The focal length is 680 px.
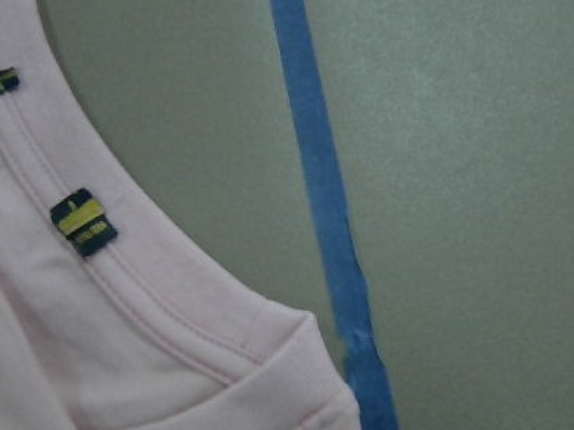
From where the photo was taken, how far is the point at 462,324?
171 millimetres

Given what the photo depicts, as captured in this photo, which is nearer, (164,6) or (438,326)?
(438,326)

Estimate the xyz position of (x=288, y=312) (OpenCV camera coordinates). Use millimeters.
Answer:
(0, 24, 170)

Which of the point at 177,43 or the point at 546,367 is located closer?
the point at 546,367

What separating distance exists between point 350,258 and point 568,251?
57 mm

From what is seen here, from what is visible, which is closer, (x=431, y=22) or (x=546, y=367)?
(x=546, y=367)

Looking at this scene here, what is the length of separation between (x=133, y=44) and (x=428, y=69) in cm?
8.6

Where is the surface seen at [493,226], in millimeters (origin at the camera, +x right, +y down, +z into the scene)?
(54, 3, 181)

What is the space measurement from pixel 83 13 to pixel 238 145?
0.06 m

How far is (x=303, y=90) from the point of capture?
19.4 cm

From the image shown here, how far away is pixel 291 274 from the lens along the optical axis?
0.17 m

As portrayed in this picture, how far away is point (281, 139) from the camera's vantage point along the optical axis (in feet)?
0.62

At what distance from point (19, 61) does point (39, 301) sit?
2.83 inches

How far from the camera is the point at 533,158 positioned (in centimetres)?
18.7

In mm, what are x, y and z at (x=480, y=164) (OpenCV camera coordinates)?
(52, -14, 186)

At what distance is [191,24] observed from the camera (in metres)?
0.20

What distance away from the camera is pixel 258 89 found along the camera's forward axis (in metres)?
0.19

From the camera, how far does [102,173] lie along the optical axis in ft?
0.60

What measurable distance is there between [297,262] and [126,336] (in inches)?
1.84

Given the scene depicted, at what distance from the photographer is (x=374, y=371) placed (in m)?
0.17
